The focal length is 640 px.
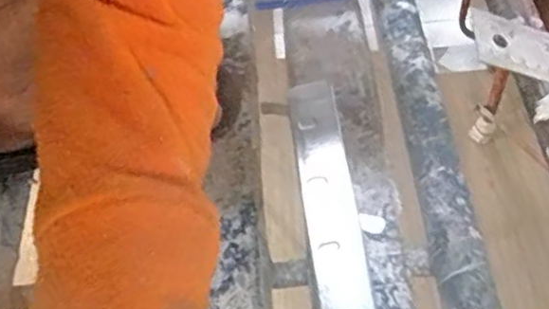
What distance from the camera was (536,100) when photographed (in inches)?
21.44

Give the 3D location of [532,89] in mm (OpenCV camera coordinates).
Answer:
(226, -56, 546)

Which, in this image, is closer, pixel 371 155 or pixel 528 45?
pixel 528 45

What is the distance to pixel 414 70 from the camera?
56.8cm

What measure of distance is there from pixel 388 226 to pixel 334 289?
0.259 feet

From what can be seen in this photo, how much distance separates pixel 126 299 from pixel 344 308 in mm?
257

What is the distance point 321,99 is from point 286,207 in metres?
0.091

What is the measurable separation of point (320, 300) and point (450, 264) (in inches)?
4.23

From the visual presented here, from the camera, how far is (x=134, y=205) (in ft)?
0.709

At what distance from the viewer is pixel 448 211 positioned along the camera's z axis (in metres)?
0.492

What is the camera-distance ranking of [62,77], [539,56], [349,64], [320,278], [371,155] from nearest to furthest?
[62,77], [539,56], [320,278], [371,155], [349,64]

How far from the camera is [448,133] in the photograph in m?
0.537

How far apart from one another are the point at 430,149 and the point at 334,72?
0.380ft

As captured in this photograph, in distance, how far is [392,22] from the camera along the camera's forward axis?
23.62 inches

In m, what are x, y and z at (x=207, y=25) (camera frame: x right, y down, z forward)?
(-0.029, -0.057, 0.281)

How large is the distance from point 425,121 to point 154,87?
343mm

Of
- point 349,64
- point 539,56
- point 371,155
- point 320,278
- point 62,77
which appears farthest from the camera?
point 349,64

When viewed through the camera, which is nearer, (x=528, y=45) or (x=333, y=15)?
(x=528, y=45)

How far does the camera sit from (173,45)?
261 mm

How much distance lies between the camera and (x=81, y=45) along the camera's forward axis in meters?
0.262

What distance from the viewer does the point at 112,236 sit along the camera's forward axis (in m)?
0.210

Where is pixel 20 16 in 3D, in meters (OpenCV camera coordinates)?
(-0.165, -0.090, 0.425)
